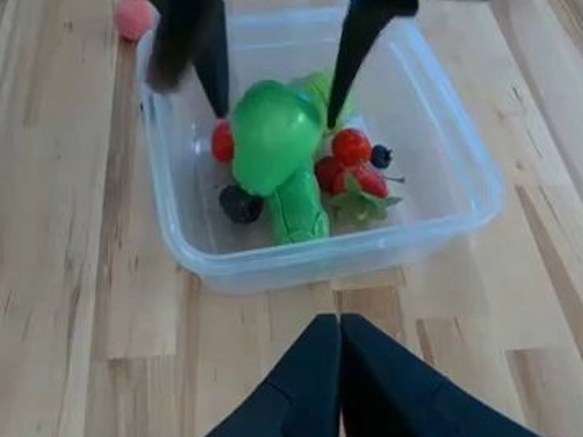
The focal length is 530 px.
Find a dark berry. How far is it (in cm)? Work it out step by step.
Pixel: (241, 205)
Opposite edges: (219, 194), (258, 215)
Apparent size = sqrt((258 - 219)^2 + (215 - 194)^2) = 44 px
Physical size ≈ 2.7 cm
Depth = focal length * physical size / apparent size = 530 * 2.7 / 44 = 32.5 cm
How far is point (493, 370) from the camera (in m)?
0.292
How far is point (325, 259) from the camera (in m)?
0.257
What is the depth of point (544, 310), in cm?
31.4
